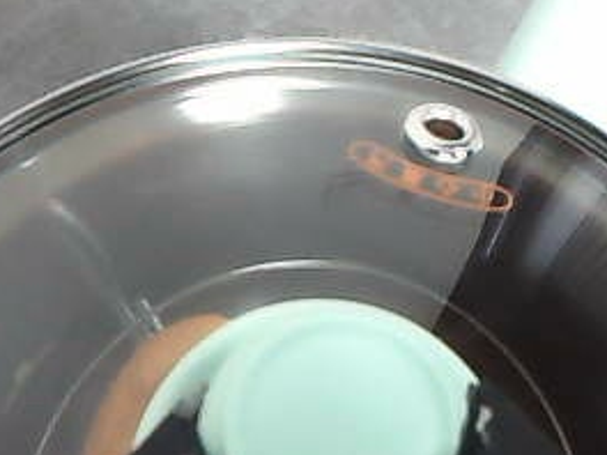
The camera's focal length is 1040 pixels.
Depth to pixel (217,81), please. 0.175 metres.
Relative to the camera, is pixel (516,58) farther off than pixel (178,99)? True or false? True.
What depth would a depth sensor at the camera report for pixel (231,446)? 0.109 metres.
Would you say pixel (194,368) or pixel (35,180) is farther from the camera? Pixel (35,180).
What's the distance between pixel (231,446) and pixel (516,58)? 0.131 metres.
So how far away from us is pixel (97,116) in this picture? 0.174 metres.
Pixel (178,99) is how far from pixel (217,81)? 0.007 metres.
